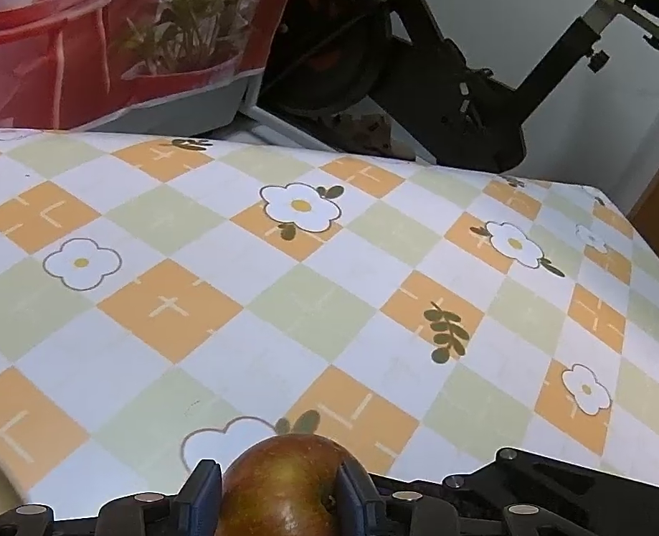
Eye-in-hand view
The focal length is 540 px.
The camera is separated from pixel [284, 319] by 289 mm.
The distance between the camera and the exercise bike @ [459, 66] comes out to 1013 mm.
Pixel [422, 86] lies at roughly 1226 mm from the camera.
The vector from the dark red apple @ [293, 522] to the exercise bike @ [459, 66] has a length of 1039 mm.
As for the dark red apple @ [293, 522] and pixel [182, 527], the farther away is the dark red apple @ [293, 522].
